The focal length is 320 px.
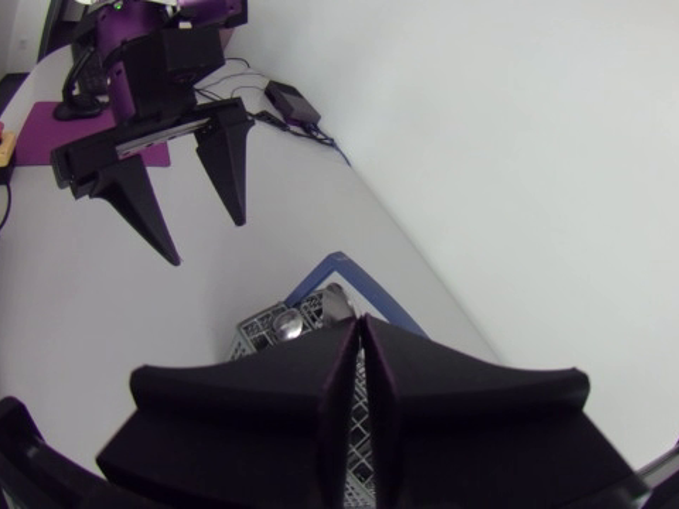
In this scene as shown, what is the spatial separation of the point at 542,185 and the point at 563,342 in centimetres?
34.9

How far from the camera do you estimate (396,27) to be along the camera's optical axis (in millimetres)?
802

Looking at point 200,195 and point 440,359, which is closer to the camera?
point 440,359

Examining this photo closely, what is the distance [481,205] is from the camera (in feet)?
2.26

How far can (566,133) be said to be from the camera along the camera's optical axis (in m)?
0.52

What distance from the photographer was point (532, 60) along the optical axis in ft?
1.77

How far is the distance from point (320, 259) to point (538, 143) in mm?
526

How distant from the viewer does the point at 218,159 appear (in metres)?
0.23

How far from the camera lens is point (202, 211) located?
52.0cm

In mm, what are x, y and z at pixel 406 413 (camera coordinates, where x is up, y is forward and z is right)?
(-22, 39, 9)

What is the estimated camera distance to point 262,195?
641 mm

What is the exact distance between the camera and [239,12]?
17.4 centimetres

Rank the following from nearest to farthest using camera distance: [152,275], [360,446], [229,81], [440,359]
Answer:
[440,359]
[360,446]
[152,275]
[229,81]

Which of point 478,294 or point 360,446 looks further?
point 478,294

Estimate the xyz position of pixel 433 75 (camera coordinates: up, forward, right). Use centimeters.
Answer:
(47.8, 73.8, 24.5)

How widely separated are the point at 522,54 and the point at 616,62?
0.768 feet

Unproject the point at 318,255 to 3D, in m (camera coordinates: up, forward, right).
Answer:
(-0.001, 0.605, -0.039)

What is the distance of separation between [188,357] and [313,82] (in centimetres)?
107.4

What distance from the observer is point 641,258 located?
1.397ft

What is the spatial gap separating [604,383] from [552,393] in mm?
747

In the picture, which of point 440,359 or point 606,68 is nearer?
point 440,359

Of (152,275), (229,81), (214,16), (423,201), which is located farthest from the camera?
(229,81)

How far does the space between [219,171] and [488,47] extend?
0.74m
